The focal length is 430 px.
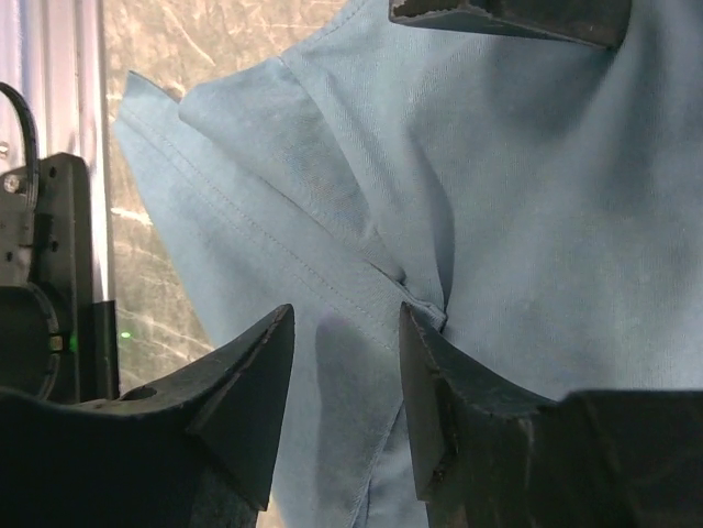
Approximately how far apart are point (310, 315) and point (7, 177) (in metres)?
0.204

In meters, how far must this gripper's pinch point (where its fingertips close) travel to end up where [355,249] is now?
0.029

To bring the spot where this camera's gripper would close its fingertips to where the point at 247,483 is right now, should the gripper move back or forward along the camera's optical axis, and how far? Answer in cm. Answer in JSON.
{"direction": "back", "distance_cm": 5.8}

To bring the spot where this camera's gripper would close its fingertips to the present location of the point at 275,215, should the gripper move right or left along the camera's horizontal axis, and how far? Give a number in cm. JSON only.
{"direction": "left", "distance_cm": 3.1}

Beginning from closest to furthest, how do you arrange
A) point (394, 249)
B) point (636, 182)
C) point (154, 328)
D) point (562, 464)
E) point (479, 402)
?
1. point (562, 464)
2. point (479, 402)
3. point (636, 182)
4. point (394, 249)
5. point (154, 328)

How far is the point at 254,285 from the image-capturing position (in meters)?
0.185

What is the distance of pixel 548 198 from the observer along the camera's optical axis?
0.139 meters

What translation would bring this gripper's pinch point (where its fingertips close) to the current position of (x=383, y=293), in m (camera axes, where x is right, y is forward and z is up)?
(0.014, 0.011, 0.007)

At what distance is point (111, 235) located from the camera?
0.734ft

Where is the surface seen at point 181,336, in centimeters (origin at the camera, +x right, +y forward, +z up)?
(-8.3, 20.0, -3.5)

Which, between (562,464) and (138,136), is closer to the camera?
(562,464)

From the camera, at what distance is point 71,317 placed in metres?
0.218

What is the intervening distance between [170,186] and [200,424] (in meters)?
0.169

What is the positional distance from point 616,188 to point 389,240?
7.5 cm

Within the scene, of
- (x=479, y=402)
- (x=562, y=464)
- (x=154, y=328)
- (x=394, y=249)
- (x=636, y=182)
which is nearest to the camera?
(x=562, y=464)

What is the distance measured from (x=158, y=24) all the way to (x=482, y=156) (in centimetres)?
18.2

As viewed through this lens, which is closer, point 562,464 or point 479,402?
point 562,464

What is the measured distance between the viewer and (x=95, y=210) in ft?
0.751

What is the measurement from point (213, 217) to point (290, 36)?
86mm

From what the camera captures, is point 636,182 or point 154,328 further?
point 154,328

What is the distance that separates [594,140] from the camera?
135 millimetres

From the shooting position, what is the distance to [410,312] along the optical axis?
0.132 m

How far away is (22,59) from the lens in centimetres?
25.8

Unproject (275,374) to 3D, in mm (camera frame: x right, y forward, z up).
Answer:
(-23, 118, -31)

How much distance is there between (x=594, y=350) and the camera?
132 millimetres

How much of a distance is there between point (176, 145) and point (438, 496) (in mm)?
194

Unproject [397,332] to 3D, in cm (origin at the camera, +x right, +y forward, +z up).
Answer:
(1.3, 15.8, -2.6)
